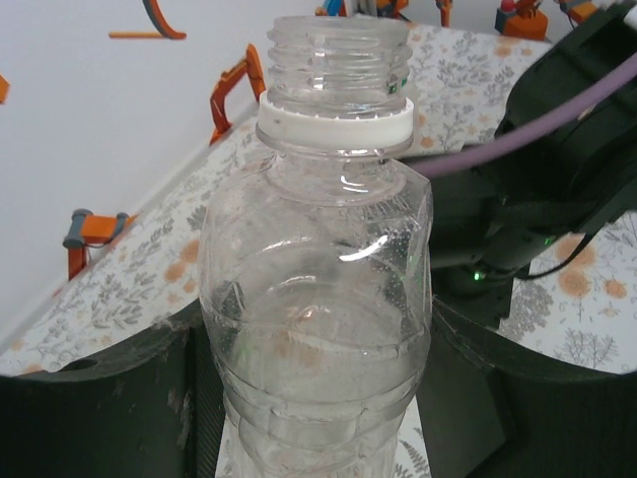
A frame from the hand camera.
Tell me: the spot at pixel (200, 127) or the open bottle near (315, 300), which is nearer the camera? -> the open bottle near (315, 300)
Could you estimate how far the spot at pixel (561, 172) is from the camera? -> approximately 20.0cm
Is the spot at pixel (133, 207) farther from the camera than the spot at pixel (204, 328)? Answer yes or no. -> yes
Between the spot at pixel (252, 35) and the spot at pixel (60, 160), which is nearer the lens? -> the spot at pixel (60, 160)
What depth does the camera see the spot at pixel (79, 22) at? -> approximately 49.7cm
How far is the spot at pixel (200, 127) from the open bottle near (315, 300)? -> approximately 68.3cm
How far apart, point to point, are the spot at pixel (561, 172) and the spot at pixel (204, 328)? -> approximately 19.0cm
